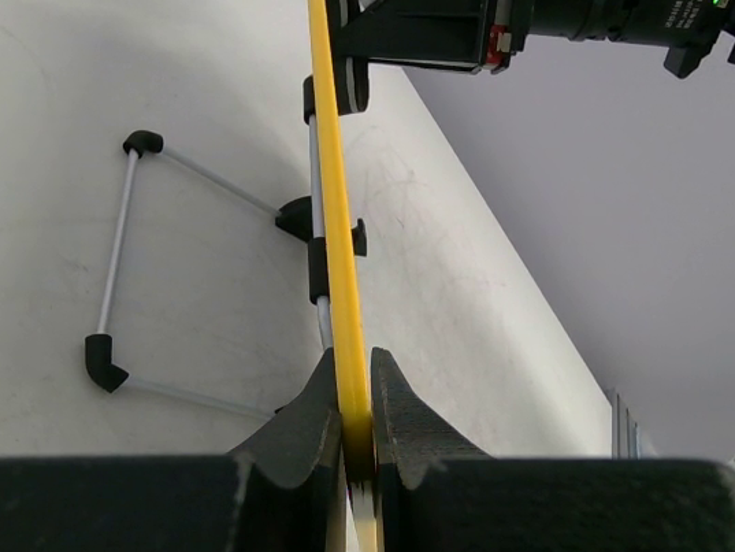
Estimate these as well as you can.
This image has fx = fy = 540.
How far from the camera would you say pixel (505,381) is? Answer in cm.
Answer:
~54.3 cm.
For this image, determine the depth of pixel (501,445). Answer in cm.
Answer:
~47.3 cm.
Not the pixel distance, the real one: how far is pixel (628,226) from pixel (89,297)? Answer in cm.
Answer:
~72.2 cm.
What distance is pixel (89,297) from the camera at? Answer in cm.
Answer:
~24.6 cm.
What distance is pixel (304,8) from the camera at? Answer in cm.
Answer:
~60.8 cm.
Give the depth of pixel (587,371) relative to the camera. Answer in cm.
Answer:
~79.0 cm.
